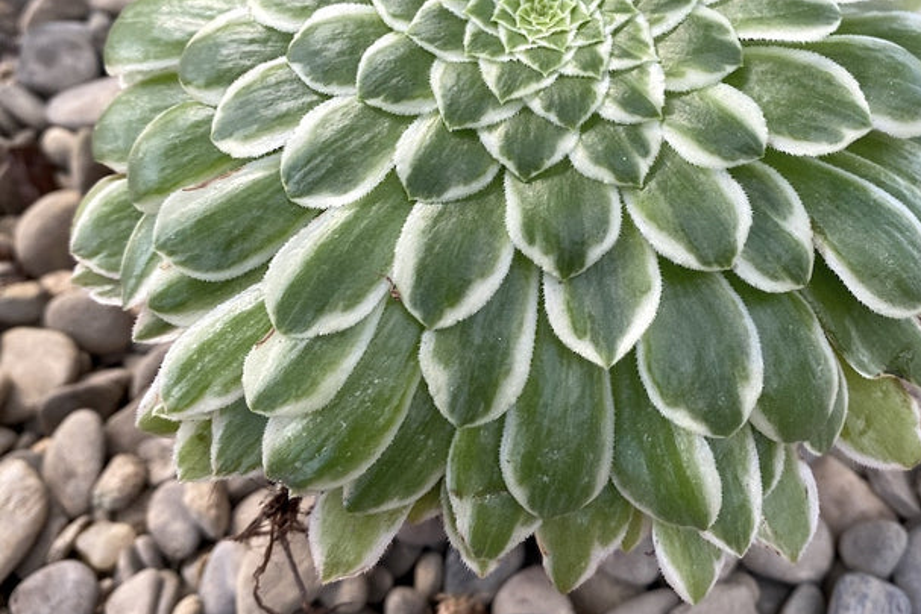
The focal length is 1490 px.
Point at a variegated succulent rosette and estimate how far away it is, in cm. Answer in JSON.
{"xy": [543, 178], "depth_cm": 25.0}
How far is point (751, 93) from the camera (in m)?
0.26
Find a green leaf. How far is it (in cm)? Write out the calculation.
Pixel: (559, 431)
Edge pixels: (551, 516), (565, 346)
Span in pixels = sqrt((565 - 551)^2 + (516 - 346)^2) = 171 px
Real span ≈ 2.8 cm
Depth = focal length * real span / span in pixels = 1490 * 2.8 / 171 = 24.4 cm
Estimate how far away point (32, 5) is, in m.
0.38
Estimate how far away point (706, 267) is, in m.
0.24
